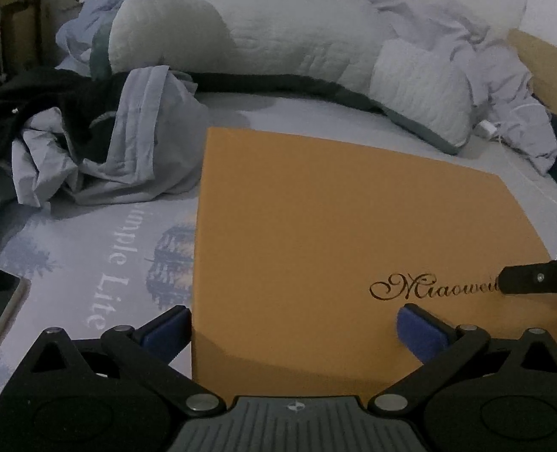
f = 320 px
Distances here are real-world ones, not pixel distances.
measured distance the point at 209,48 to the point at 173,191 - 29 cm
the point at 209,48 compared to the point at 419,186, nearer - the point at 419,186
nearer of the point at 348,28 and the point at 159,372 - the point at 159,372
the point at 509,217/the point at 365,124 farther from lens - the point at 365,124
